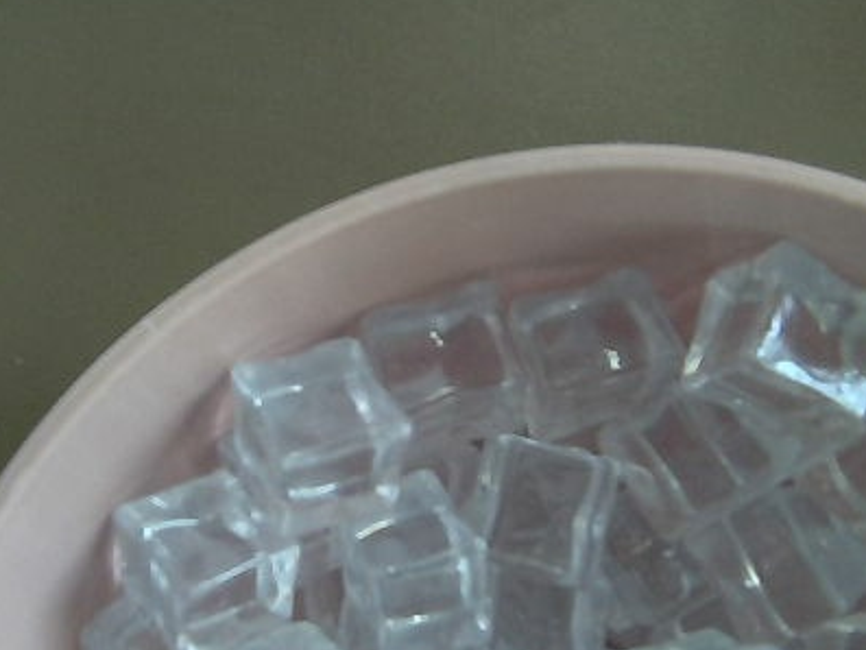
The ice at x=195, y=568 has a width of 0.8 inches.
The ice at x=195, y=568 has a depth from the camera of 6.3 inches.
